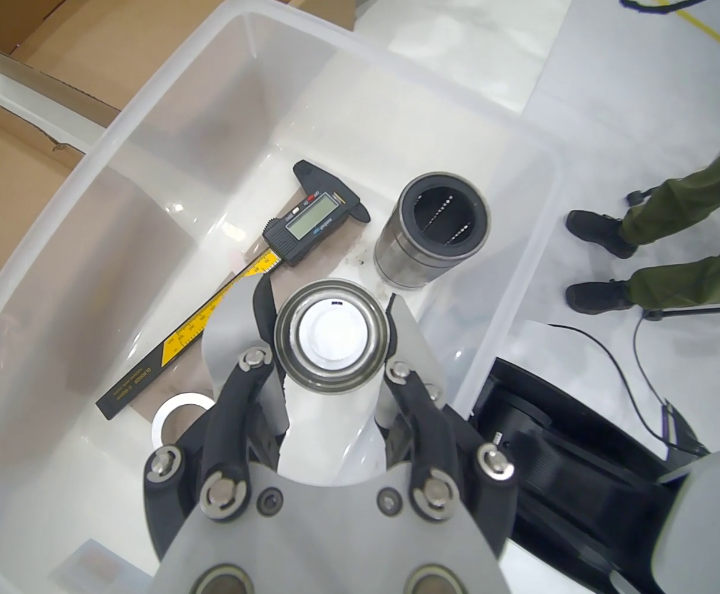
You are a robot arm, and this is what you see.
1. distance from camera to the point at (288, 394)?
192 millimeters
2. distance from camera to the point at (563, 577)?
525 millimeters
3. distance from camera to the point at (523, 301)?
1020 millimeters
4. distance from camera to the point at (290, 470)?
182 millimeters
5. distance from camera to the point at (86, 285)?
135 millimeters
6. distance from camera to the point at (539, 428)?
661 millimeters
